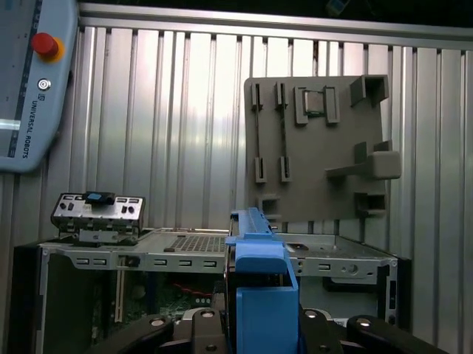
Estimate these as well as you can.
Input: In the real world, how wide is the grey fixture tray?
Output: 20.3 centimetres
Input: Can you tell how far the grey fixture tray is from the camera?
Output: 43.7 centimetres
